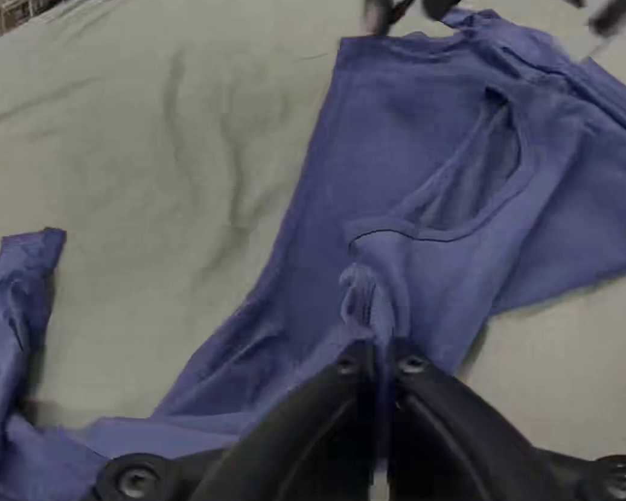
Operator: What is the depth value of the spot at [250, 90], in metres? Leave out the unit.
Robot: 0.323
Operator: does the camera sit more than 0.1 m from the spot at [326, 111]
Robot: Yes.
Operator: In this image, which is closer: the spot at [272, 75] or the spot at [255, 8]?
Robot: spot at [272, 75]
Operator: I'm trying to tell which is farther from the camera, the spot at [254, 82] or the spot at [287, 9].
Robot: spot at [287, 9]
Operator: Let me know the depth of the spot at [144, 92]. In metres, please. Leave out the unit.
Robot: 0.348
Operator: Roughly how far is the spot at [326, 111] from the spot at [144, 92] in the actual scene, in metres? Leave out the unit.
Robot: 0.228
Operator: how far the spot at [272, 75] from the spot at [250, 90]
In metres, please. Leave out the unit.
Robot: 0.035
